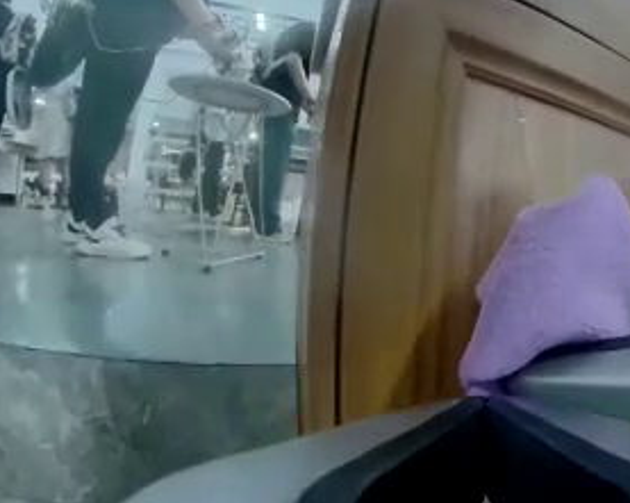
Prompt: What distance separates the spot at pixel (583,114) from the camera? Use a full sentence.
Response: Relative to the camera, the spot at pixel (583,114) sits at a depth of 15.4 centimeters.

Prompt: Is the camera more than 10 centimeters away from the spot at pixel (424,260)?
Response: Yes

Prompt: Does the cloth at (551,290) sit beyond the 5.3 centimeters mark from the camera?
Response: Yes

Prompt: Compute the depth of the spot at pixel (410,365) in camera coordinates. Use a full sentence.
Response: The z-distance from the camera to the spot at pixel (410,365) is 16.0 centimeters.

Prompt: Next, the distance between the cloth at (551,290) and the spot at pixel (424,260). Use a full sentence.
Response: Measured in 3D, the distance from the cloth at (551,290) to the spot at pixel (424,260) is 6.4 centimeters.

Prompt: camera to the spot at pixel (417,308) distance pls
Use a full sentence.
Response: From the viewpoint of this photo, the spot at pixel (417,308) is 15.7 centimeters away.

